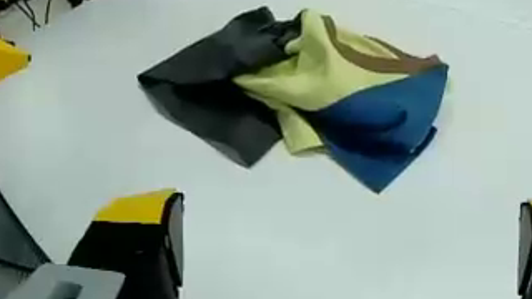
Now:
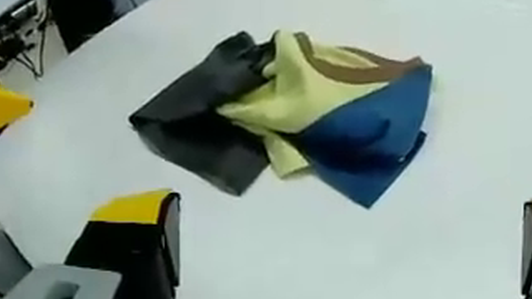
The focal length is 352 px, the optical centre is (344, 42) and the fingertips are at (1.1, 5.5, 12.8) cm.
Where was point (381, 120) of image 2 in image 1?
[398, 110]
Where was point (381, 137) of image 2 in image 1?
[396, 126]
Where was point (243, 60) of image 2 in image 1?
[265, 34]
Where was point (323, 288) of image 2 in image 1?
[329, 269]
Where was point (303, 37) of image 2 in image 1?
[329, 20]
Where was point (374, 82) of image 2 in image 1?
[394, 72]
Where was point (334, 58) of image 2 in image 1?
[357, 45]
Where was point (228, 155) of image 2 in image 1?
[240, 125]
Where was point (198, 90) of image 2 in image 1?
[215, 58]
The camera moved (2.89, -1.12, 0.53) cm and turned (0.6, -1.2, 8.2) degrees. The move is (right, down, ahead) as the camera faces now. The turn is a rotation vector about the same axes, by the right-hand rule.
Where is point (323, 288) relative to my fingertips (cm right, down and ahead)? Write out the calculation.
Same point in image 1: (329, 269)
Lens distortion: too large to triangulate
Depth by eye ≈ 18.4 cm
Right of the camera ≈ -1.4 cm
Down from the camera ≈ 15.6 cm
From the fingertips = (right, down, depth) − fingertips = (-1.4, 15.6, 18.4) − (1.1, 5.5, 12.8) = (-2.5, 10.1, 5.6) cm
Would the fingertips close on that exact spot? no
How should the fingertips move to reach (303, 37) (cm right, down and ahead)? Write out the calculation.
Same point in image 1: (329, 20)
Lens distortion: small
Corrected for the turn = (329, 20) rotated by (-0.6, 1.2, -8.2) degrees = (334, 26)
Disparity in x = 334 − 303 = 31 px
Pixels from centre = 334 − 344 = -10 px
Depth = (focal length × move right − pixels from centre × move ahead) ÷ disparity = (352 × 2.89 − (-10) × 0.53) ÷ 31 = (1017.28 − (-5.3)) ÷ 31 = 1022.58 ÷ 31 = 33.0 cm
Right of the camera = (x − centre x) × depth ÷ focal length = (303 − 344) × 33.0 ÷ 352 = -3.8 cm
Down from the camera = (y − centre y) × depth ÷ focal length = (37 − 42) × 33.0 ÷ 352 = -0.5 cm
From the fingertips = (right, down, depth) − fingertips = (-3.8, -0.5, 33.0) − (1.1, 5.5, 12.8) = (-4.9, -6.0, 20.2) cm
Would the fingertips close on that exact spot? no
